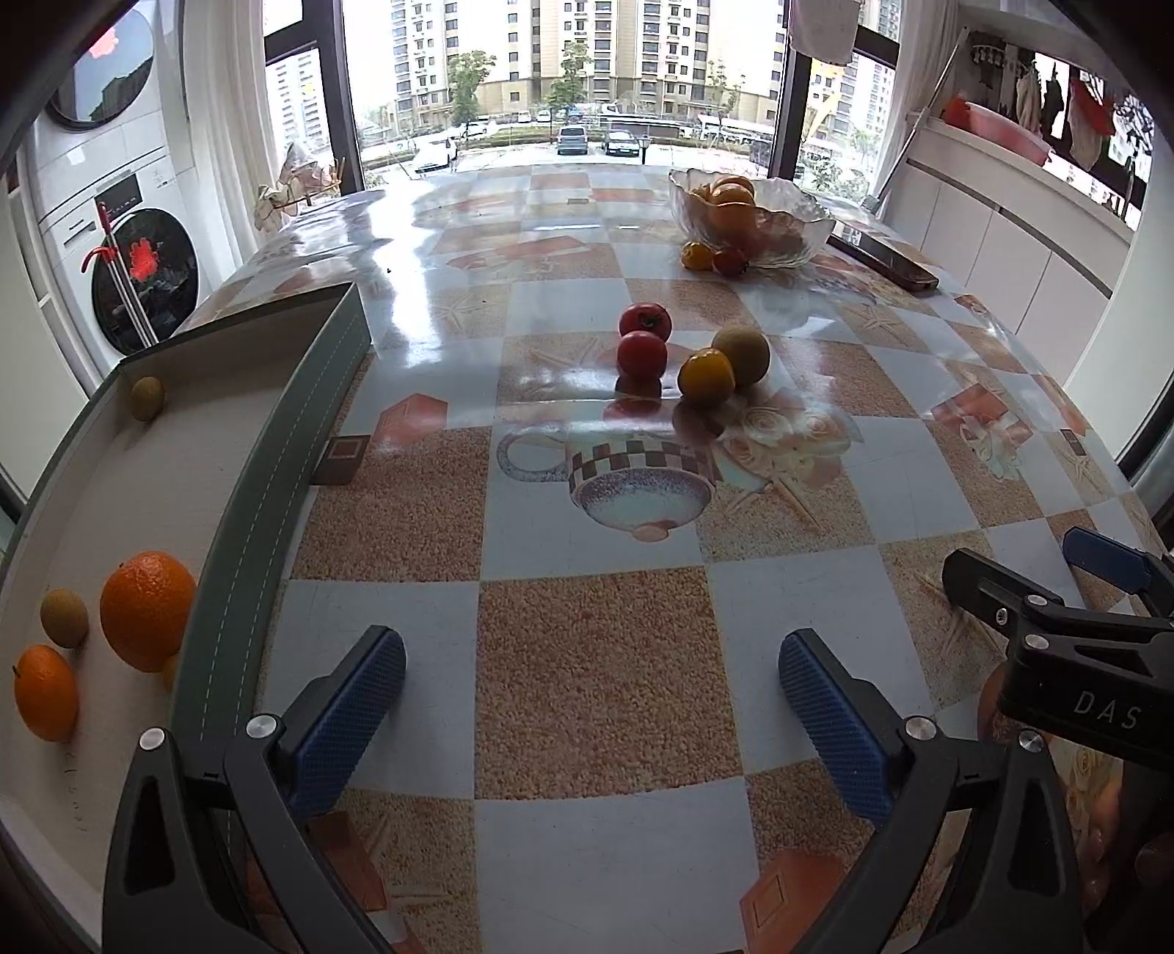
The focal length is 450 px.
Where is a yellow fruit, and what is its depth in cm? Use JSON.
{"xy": [706, 376], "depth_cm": 16.1}
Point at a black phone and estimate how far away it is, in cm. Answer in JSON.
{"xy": [850, 240], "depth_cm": 32.4}
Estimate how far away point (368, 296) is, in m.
0.243
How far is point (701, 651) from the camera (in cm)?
11.5
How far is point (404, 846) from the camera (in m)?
0.079
